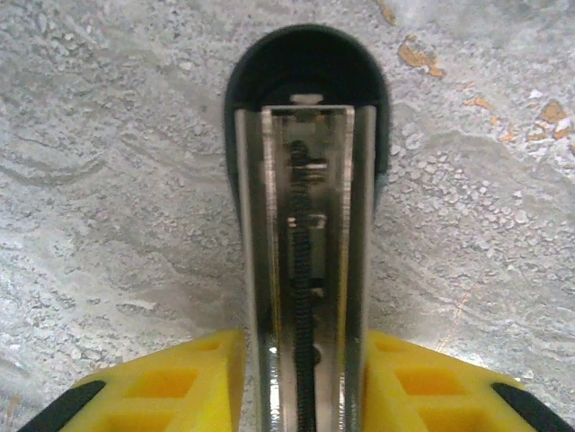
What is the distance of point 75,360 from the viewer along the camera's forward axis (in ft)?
0.334

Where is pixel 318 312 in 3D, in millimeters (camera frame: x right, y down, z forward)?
(5, 18, 66)

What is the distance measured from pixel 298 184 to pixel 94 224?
62 mm

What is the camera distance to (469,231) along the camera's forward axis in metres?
0.088

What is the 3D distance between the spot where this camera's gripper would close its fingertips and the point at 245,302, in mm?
18

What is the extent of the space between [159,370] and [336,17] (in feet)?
0.270

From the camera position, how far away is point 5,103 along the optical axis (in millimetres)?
83

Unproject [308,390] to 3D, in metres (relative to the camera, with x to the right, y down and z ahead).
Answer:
(0.003, 0.032, 0.064)

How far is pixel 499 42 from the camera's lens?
76 millimetres

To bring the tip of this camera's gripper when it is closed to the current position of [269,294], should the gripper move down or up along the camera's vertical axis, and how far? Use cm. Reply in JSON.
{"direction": "up", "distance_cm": 2.1}

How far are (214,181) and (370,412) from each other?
6.0cm

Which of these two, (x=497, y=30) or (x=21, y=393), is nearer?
(x=497, y=30)

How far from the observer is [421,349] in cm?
7.6

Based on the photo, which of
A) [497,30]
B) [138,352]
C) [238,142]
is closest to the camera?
[238,142]

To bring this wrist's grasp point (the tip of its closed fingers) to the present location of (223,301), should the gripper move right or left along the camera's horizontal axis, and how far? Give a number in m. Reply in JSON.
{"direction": "left", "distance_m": 0.020}

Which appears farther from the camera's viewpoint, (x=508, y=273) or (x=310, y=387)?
(x=508, y=273)

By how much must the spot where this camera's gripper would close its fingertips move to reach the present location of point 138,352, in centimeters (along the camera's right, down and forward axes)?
(-4.5, 0.4, 0.7)

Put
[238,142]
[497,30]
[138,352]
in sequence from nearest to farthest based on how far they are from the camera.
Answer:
[238,142], [497,30], [138,352]

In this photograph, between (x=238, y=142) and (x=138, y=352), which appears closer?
(x=238, y=142)

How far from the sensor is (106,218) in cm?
9.0

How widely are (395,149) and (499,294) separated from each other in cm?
4.8

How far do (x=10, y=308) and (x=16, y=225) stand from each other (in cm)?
2.5

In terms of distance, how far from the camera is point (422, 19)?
0.076m

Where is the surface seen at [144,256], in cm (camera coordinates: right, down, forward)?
(-3.9, 1.1, 9.2)

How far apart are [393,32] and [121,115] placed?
2.56 inches

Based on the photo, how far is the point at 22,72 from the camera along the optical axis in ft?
0.265

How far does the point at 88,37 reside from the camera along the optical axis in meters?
0.078
